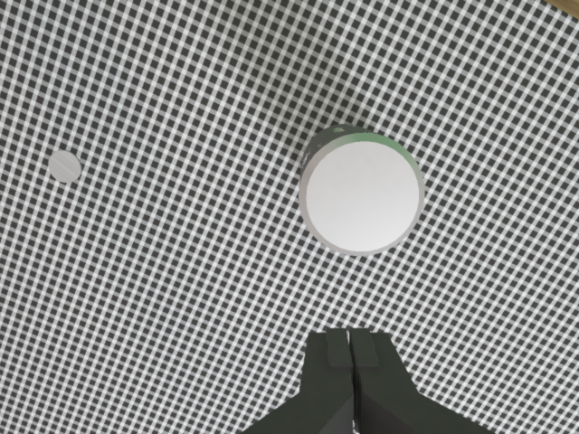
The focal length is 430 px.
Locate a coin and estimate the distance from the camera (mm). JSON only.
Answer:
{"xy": [64, 166], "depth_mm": 344}

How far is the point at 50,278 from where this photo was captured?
0.371 m

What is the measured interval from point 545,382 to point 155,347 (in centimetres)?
35.1

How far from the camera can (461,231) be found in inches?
13.62

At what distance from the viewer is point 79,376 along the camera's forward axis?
39.5cm

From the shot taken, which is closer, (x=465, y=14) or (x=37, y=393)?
(x=465, y=14)

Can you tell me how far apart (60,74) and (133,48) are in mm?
61

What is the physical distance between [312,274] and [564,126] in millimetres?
229

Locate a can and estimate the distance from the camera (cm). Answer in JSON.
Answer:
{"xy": [359, 190], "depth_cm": 21.8}

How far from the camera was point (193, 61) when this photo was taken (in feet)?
1.055

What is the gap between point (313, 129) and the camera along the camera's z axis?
13.01 inches

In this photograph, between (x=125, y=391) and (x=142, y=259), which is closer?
(x=142, y=259)

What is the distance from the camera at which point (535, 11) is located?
0.994 ft

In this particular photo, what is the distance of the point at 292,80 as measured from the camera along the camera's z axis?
32.2 cm

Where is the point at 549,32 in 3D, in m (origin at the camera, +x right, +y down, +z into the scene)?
(0.190, -0.135, 0.306)

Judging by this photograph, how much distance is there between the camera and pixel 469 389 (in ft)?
1.255

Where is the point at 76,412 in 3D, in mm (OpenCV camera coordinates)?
(-200, 184, 405)

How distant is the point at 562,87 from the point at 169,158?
30.5cm

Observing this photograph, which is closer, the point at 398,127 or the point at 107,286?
the point at 398,127
